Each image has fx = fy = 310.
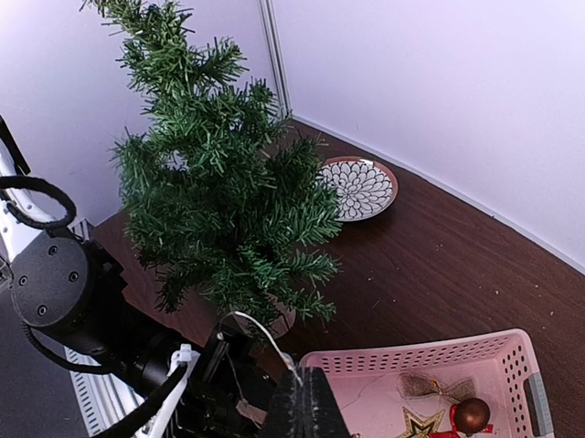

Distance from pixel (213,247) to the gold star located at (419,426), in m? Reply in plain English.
Looks like 0.342 m.
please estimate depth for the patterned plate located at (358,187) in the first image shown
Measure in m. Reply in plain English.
0.658 m, roughly.
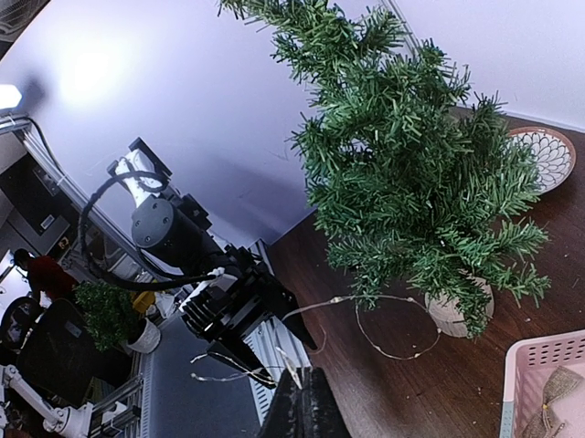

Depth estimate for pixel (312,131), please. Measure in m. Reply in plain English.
Somewhere near 0.213 m.
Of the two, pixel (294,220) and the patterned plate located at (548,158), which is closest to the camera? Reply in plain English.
That would be the patterned plate located at (548,158).
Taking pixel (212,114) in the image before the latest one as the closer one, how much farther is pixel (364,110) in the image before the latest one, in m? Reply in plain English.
Approximately 0.526 m.
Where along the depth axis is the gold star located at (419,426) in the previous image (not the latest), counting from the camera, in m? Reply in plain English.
Roughly 0.315 m from the viewpoint.
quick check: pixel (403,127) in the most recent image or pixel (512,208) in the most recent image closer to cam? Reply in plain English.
That would be pixel (403,127) in the most recent image.
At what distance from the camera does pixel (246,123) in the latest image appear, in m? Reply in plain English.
It's about 0.763 m away.
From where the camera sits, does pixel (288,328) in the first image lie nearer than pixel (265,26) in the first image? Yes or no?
yes
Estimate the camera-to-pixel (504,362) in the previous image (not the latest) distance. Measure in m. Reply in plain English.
0.331 m, roughly.
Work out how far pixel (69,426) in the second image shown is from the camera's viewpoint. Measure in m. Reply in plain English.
Estimated at 0.606 m.
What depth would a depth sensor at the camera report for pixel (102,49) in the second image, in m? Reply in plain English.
Close to 0.576 m.
